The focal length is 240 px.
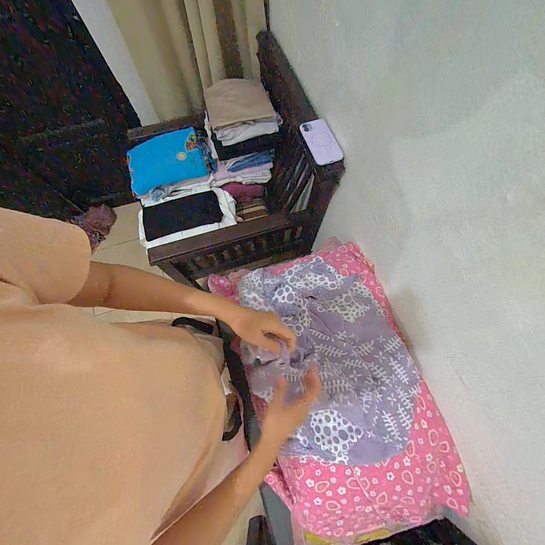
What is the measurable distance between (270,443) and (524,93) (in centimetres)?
84.9

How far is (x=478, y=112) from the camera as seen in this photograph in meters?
0.563

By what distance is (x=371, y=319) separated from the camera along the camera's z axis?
625mm

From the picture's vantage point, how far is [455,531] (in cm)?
62.8

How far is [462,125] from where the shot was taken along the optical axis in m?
0.597

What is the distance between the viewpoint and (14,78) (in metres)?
0.581

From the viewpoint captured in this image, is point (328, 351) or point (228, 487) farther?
point (328, 351)

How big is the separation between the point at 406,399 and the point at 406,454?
117mm

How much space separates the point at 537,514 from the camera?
0.503 m

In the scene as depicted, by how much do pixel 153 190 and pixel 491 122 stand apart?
3.580 feet

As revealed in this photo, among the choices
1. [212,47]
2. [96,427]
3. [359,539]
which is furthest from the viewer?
[212,47]

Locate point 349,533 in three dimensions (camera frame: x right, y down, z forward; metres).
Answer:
(0.186, 0.630, 0.592)

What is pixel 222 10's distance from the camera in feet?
1.912

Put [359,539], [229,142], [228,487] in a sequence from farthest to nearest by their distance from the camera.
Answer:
[229,142] → [359,539] → [228,487]

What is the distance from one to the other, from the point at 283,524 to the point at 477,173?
1.300 meters

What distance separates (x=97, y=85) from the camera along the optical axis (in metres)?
0.913

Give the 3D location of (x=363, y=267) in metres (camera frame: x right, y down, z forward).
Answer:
(0.267, -0.015, 0.718)

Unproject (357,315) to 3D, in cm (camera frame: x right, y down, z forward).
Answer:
(21.3, 10.9, 61.2)

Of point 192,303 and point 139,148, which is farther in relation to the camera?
point 139,148

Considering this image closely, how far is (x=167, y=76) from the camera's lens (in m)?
0.829

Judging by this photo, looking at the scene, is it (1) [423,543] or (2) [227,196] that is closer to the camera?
(1) [423,543]

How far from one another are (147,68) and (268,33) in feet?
1.336

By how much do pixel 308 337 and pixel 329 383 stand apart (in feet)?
0.354
